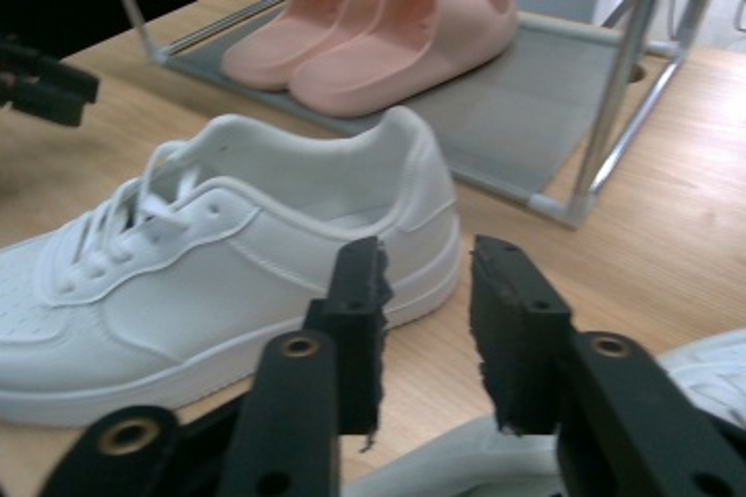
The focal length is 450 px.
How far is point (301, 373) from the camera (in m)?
0.07
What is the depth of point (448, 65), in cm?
40.0
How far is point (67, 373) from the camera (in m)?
0.20
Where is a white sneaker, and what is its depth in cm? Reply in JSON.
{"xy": [123, 313], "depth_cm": 19.7}
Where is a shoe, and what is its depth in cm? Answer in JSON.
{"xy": [429, 38], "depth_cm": 39.4}
